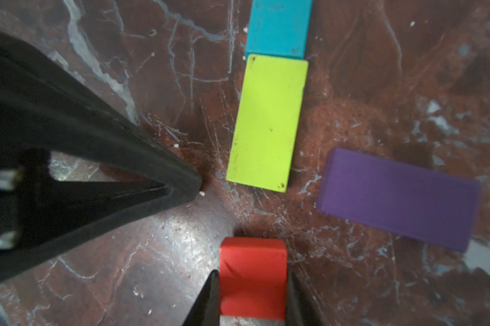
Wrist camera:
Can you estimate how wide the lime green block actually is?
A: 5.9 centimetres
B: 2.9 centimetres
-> B: 2.9 centimetres
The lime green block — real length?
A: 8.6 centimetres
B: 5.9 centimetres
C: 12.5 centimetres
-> B: 5.9 centimetres
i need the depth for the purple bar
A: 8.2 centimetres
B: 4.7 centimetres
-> A: 8.2 centimetres
